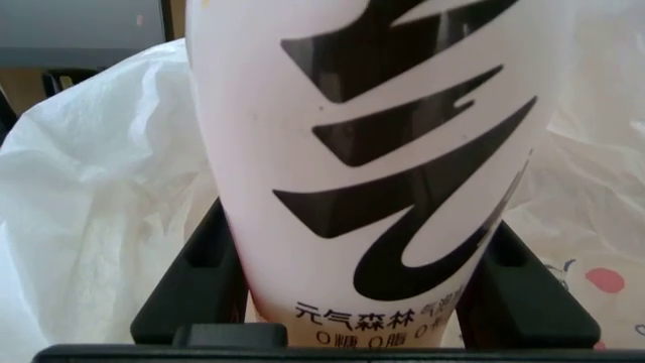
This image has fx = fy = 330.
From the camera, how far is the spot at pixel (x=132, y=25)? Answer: Approx. 26.8 cm
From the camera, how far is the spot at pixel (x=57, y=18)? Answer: Approx. 26.8 cm
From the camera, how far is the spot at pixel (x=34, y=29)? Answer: Approx. 27.1 cm
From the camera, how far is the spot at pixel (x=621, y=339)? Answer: Approx. 16.4 cm
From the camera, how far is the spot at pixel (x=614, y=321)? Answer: Approx. 17.0 cm
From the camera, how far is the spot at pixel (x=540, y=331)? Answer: Approx. 6.5 cm
